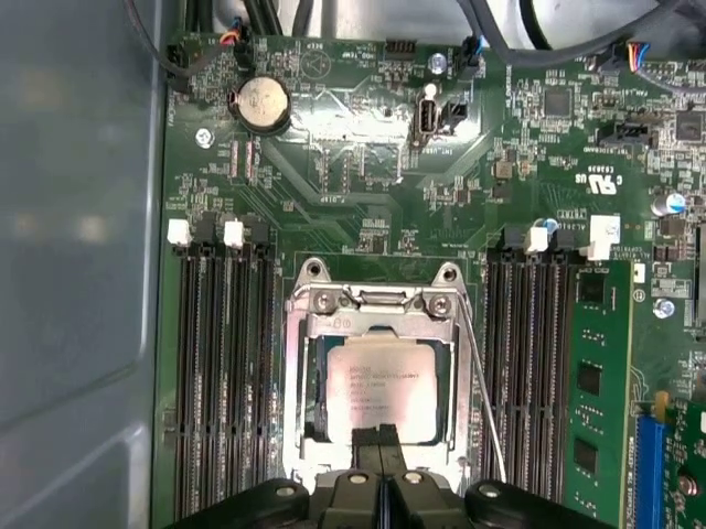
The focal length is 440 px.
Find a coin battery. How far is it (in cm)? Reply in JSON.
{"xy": [263, 103], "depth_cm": 17.3}
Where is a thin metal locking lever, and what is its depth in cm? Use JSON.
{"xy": [484, 386], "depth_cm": 17.9}
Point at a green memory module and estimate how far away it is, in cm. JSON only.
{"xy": [600, 386], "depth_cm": 16.0}
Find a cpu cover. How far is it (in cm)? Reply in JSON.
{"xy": [371, 320], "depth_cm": 17.3}
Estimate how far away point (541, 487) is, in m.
0.179
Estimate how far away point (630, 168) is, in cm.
18.4
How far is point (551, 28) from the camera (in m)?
0.197
